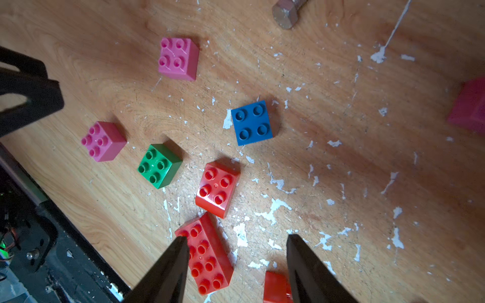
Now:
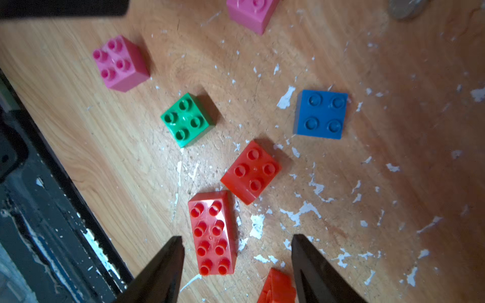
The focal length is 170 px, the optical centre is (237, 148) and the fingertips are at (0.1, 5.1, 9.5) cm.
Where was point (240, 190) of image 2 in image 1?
[211, 207]
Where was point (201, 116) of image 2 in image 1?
[164, 158]
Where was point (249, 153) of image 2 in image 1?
[205, 174]
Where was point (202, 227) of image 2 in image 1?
[191, 251]
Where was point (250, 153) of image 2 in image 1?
[207, 175]
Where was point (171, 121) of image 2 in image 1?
[144, 170]
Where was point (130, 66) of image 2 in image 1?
[108, 140]
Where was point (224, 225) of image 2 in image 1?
[208, 243]
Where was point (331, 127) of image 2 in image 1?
[260, 131]
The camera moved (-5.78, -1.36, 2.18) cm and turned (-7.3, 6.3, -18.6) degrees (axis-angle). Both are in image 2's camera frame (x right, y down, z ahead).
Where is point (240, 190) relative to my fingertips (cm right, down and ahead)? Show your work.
Same point in image 1: (211, 207)
Lens distortion: small
With the camera's turn undone = (211, 207) rotated by (7.3, -6.3, 18.6) degrees = (179, 171)
Parallax in x = 179 − 240 = -61 px
Pixels from centre = 179 − 237 = -58 px
Depth = (focal length × move right − pixels from centre × move ahead) / parallax = (170 × (-5.78) − (-58) × 2.18) / (-61) = (-982.6 − (-126.44)) / (-61) = -856.16 / (-61) = 14.0 cm
Right of the camera ≈ 0.2 cm
Down from the camera ≈ 3.2 cm
Offset = (right, down, depth) − fingertips = (0.2, 3.2, 14.0) − (0.1, 5.1, 9.5) = (0.1, -1.9, 4.5) cm
Between the fingers? no
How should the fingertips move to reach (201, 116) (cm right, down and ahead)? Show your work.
Same point in image 1: (164, 158)
Lens distortion: small
With the camera's turn undone = (164, 158) rotated by (7.3, -6.3, 18.6) degrees = (144, 108)
Parallax in x = 144 − 201 = -57 px
Pixels from centre = 144 − 237 = -93 px
Depth = (focal length × move right − pixels from centre × move ahead) / parallax = (170 × (-5.78) − (-93) × 2.18) / (-57) = (-982.6 − (-202.74)) / (-57) = -779.86 / (-57) = 13.7 cm
Right of the camera ≈ -2.9 cm
Down from the camera ≈ -2.4 cm
Offset = (right, down, depth) − fingertips = (-2.9, -2.4, 13.7) − (0.1, 5.1, 9.5) = (-3.0, -7.5, 4.2) cm
Between the fingers? no
